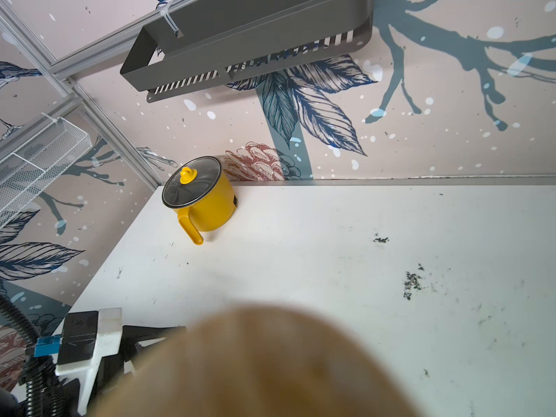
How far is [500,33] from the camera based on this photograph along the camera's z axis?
35.5 cm

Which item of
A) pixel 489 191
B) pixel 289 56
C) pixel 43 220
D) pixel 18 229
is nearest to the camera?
pixel 289 56

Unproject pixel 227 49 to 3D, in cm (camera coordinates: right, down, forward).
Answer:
(-6.8, -19.8, 30.8)

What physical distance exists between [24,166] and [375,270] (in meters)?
0.843

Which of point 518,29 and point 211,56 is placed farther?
point 518,29

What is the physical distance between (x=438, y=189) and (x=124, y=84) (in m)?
0.815

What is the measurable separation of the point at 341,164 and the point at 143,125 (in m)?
0.615

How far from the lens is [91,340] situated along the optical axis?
205 mm

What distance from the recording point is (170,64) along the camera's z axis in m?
0.345

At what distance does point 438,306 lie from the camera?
39.0 centimetres

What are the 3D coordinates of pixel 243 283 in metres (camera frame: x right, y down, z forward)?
(-0.078, 0.154, 0.518)

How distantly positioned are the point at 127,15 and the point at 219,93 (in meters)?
0.230

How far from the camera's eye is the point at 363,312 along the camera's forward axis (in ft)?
1.363

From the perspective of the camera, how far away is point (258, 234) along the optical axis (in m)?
0.586

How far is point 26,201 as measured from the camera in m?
0.537

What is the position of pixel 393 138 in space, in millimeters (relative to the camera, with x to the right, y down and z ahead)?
(251, -143, 523)

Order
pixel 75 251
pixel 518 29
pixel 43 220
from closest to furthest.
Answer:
pixel 518 29 → pixel 43 220 → pixel 75 251

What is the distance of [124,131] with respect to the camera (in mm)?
756

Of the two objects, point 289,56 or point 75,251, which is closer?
point 289,56

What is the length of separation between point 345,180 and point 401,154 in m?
0.135

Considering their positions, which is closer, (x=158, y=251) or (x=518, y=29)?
(x=518, y=29)

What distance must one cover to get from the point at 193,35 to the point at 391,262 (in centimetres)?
53.8

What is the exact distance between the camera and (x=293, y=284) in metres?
0.482
